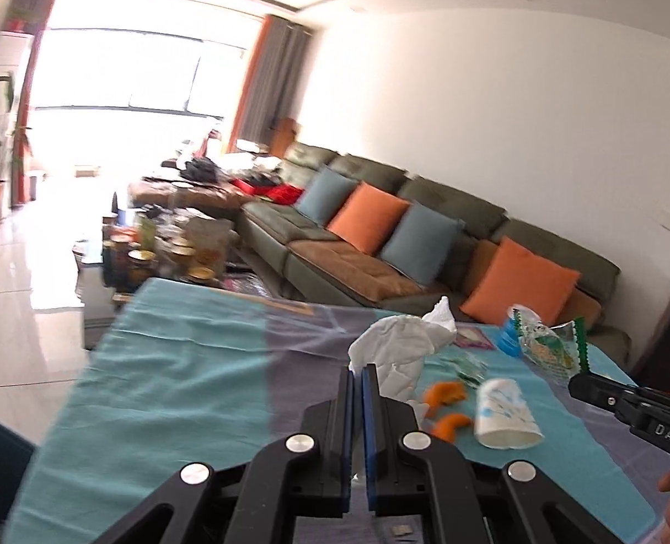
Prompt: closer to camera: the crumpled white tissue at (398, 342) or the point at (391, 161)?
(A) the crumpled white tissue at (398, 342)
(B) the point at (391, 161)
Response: A

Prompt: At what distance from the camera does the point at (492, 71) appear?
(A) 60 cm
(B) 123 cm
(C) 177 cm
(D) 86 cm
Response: C

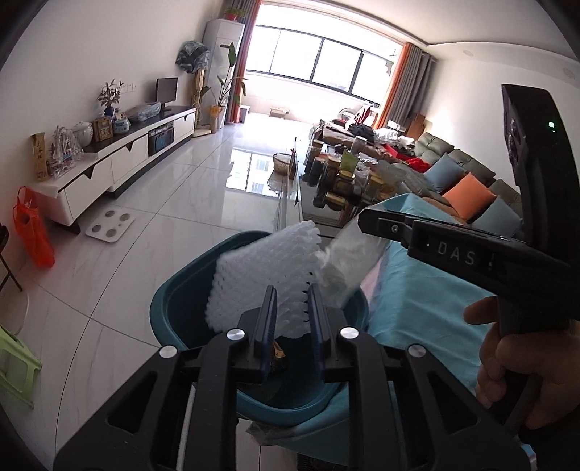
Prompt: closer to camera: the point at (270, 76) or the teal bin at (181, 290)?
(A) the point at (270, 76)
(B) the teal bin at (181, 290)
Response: B

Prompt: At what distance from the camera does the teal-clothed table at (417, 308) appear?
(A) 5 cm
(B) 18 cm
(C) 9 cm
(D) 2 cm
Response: B

